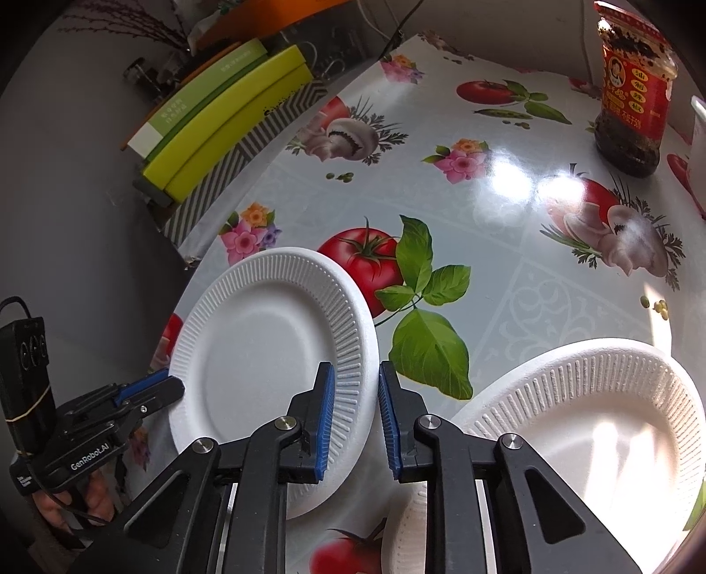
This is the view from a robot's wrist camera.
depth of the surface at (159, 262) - 80 cm
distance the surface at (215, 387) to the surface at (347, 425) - 11 cm
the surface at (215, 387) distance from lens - 17 cm
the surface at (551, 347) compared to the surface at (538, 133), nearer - The surface at (551, 347)
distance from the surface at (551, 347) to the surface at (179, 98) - 44 cm
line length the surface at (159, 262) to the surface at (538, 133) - 107 cm
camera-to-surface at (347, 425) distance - 11 cm
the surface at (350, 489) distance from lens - 11 cm
